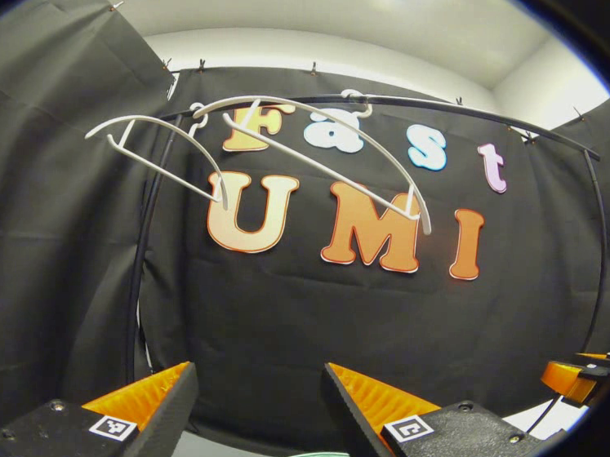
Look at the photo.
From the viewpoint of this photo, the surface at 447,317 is 78.5 cm away.
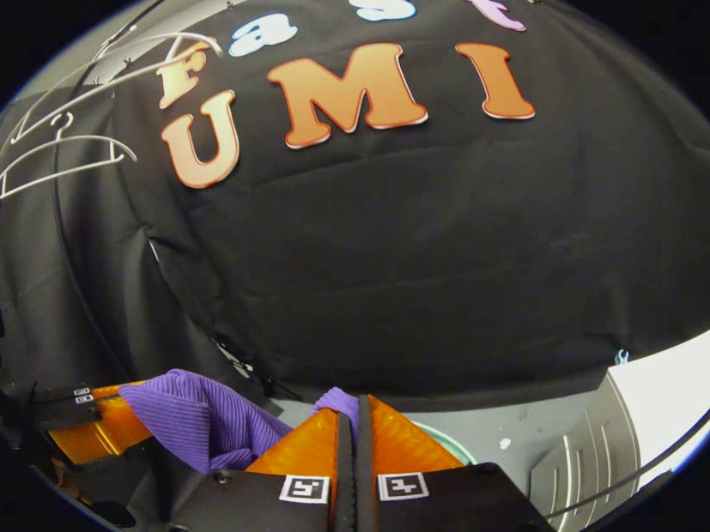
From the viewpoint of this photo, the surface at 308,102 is 58.6 cm away.
